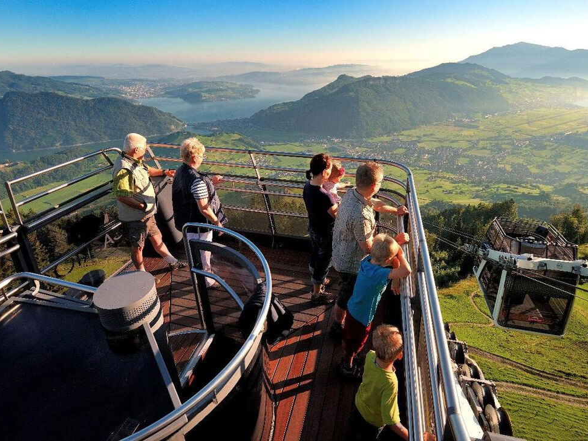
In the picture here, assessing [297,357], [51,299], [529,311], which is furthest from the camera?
[529,311]

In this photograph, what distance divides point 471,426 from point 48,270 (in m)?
5.15

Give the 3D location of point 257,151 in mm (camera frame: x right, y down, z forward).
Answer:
(-480, -914, 4421)

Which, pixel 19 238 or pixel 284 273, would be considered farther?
pixel 284 273

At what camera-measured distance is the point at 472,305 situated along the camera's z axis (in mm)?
46169

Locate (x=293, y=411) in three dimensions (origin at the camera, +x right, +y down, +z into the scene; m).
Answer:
(0.00, 1.55, 2.69)

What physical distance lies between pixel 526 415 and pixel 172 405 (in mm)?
37341

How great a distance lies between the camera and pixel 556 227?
56.4m

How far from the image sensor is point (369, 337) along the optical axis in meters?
3.47

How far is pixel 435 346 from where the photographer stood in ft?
4.97

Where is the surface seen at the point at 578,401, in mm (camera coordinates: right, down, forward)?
(26066, 16646, 29584)

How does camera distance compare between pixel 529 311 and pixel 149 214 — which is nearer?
pixel 149 214

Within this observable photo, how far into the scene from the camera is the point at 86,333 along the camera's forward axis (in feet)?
5.65

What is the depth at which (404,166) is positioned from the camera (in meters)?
3.68

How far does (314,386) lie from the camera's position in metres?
2.91

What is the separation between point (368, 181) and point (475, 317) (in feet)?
160

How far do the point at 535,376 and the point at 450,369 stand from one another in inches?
1675

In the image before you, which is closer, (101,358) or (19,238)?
(101,358)

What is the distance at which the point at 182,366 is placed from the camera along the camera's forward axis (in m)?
2.94

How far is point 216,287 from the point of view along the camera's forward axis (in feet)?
9.42

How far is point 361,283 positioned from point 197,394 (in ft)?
5.15

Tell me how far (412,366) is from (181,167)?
299cm

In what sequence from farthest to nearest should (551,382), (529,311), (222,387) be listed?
(551,382) > (529,311) > (222,387)
